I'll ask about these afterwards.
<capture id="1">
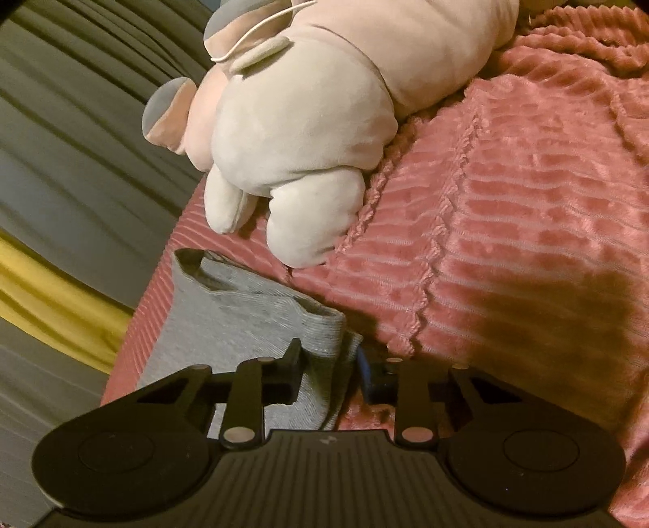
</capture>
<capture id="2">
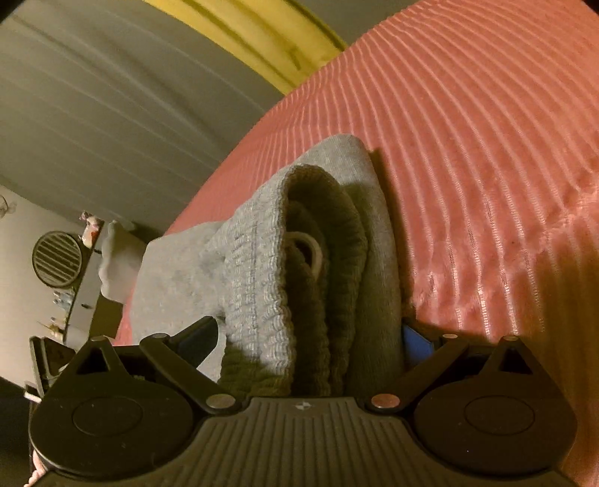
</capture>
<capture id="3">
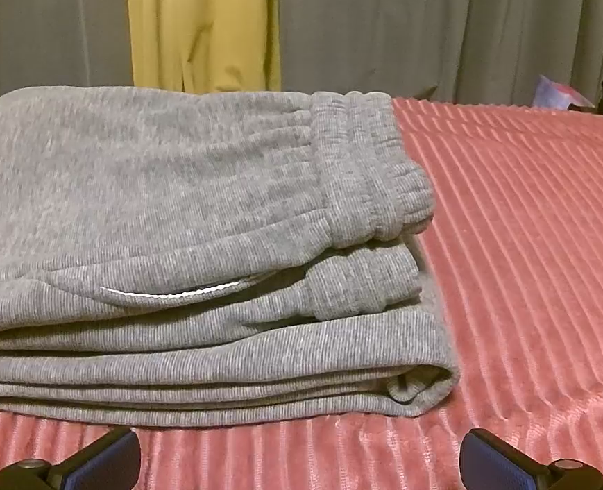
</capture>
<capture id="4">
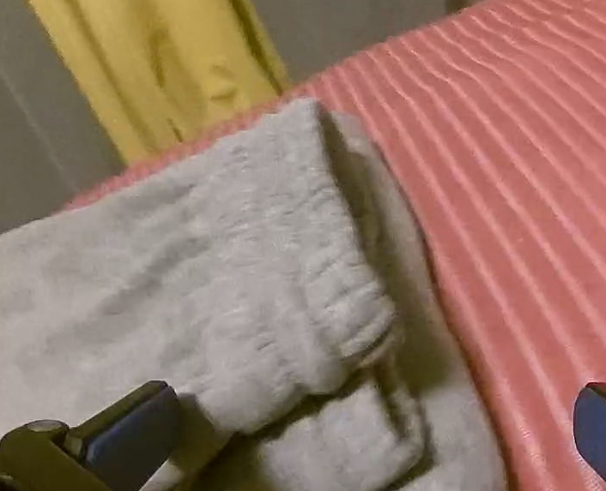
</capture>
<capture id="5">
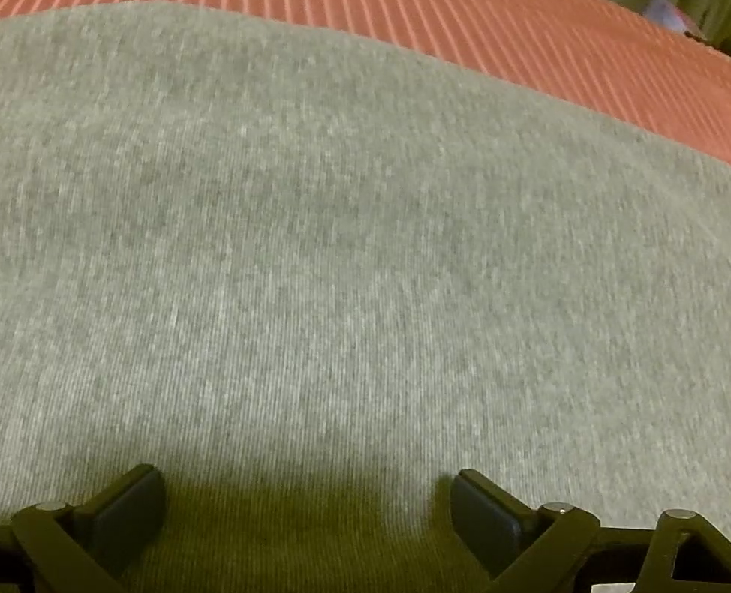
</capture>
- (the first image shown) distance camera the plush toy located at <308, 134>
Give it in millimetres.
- Looks like 176 mm.
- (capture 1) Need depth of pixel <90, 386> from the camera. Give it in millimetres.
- 1038 mm or so.
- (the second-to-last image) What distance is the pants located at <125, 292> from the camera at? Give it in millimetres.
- Its depth is about 257 mm.
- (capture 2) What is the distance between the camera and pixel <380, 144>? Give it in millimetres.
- The depth is 202 mm.
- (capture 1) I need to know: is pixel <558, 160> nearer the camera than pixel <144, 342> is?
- yes
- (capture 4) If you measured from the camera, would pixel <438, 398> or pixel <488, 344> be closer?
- Pixel <438, 398> is closer to the camera.
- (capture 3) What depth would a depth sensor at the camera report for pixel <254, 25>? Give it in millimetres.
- Estimated at 1123 mm.
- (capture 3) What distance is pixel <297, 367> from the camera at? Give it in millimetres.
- Depth: 201 mm.
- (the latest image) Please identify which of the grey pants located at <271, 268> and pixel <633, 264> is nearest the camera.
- The grey pants located at <271, 268> is nearer the lens.
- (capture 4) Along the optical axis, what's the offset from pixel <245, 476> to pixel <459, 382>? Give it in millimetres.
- 30 mm, approximately.
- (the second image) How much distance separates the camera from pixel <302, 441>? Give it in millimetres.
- About 45 mm.
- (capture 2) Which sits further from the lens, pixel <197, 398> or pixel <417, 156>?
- Pixel <417, 156>, by depth.
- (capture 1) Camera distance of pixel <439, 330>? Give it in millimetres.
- Its depth is about 145 mm.
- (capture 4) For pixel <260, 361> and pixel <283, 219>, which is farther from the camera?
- pixel <283, 219>
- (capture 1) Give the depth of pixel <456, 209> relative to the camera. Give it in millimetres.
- 162 mm.
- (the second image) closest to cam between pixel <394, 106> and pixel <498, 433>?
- Pixel <498, 433> is nearer.
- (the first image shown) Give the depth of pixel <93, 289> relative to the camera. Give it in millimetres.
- It's about 1059 mm away.
